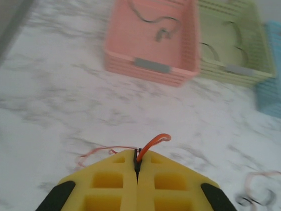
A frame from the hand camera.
(1) Quick one: point (129, 195) nearer the lens than point (36, 78)?
Solution: yes
(2) Compute the depth difference, point (227, 24) minus point (216, 141). Tell me briefly.
Solution: Something like 186 mm.
(3) How much is the distance from point (216, 141) to point (26, 145)? Tell me briefly.
Solution: I'd say 404 mm.
(4) Need depth of point (20, 46) from the camera. Tell me briefly.
Solution: I'd estimate 431 mm.
(5) Depth of point (259, 126) from the viewer? Tell me briefly.
Solution: 515 mm from the camera.
(6) What's the as-the-crow-flies distance from point (129, 195) to point (20, 46)? Tell me briefly.
Solution: Straight line: 489 mm.
